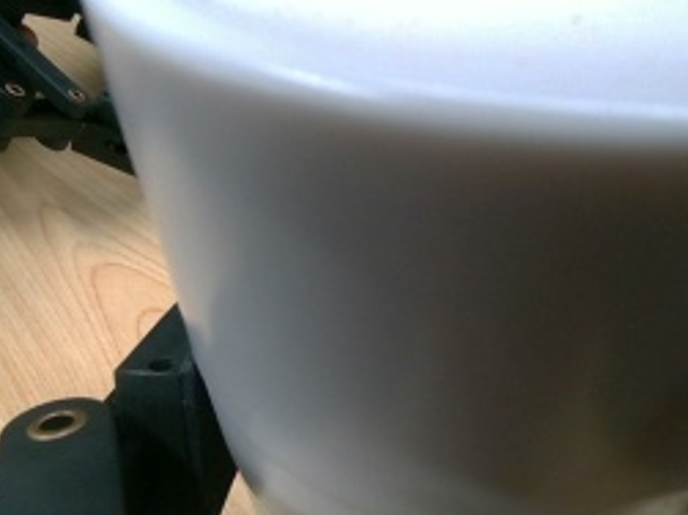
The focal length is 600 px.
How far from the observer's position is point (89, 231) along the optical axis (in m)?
0.188

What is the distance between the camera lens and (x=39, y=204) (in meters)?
0.197

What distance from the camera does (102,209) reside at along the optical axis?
196 millimetres

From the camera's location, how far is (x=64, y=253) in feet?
0.597

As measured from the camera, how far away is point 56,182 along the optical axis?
20.5 centimetres

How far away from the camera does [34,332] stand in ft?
0.531

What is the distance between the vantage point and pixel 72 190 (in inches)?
7.95

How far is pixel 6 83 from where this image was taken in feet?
0.501

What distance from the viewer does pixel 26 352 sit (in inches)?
6.22
